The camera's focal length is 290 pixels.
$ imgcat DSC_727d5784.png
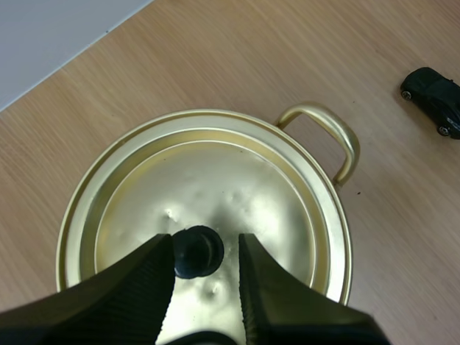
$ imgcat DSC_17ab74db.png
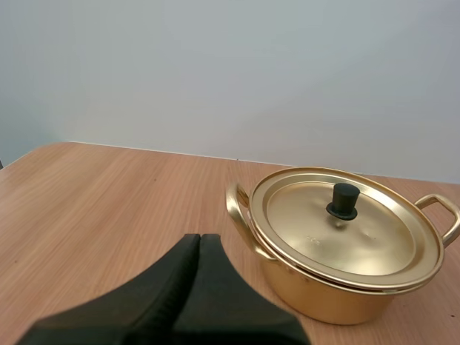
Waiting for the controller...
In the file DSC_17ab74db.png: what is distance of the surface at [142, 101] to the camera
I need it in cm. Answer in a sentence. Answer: Along the camera's viewing axis, the surface at [142, 101] is 47.0 cm out.
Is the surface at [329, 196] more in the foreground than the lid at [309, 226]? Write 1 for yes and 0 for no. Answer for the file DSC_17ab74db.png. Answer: 0
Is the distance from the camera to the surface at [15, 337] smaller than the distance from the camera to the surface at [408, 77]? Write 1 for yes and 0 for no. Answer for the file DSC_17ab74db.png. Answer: 1
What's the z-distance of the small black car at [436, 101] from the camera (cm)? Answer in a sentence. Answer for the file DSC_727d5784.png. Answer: From the lens, the small black car at [436, 101] is about 22.2 cm away.
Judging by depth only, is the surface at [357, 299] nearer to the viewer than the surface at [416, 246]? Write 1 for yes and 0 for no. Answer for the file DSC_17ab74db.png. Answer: 1
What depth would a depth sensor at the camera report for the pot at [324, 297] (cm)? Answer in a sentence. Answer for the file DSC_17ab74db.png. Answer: The image puts the pot at [324, 297] at a depth of 21.7 cm.
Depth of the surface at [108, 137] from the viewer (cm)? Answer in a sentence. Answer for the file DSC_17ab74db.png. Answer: The z-distance from the camera to the surface at [108, 137] is 50.9 cm.
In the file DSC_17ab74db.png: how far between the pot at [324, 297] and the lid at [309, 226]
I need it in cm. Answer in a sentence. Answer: The distance of the pot at [324, 297] from the lid at [309, 226] is about 5.8 cm.
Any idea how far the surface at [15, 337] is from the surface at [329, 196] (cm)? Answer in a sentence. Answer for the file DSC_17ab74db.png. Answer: The direct distance between the surface at [15, 337] and the surface at [329, 196] works out to 29.3 cm.
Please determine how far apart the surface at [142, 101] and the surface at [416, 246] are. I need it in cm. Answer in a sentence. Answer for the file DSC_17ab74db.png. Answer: A string stretched from the surface at [142, 101] to the surface at [416, 246] would measure 41.9 cm.
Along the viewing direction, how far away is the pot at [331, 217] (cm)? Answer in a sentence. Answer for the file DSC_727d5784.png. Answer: The pot at [331, 217] lies at roughly 16.3 cm from the camera.
